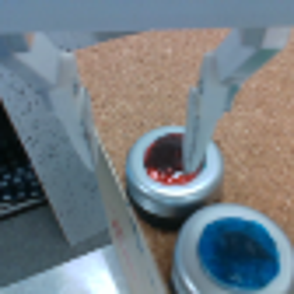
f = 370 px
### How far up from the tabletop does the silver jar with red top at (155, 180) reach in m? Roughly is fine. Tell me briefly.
Its top is 0.04 m up.

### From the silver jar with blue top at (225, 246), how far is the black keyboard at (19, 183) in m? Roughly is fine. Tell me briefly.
About 1.63 m, straight-line.

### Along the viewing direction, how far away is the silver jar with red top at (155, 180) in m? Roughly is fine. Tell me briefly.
The camera is 0.24 m from the silver jar with red top at (155, 180).

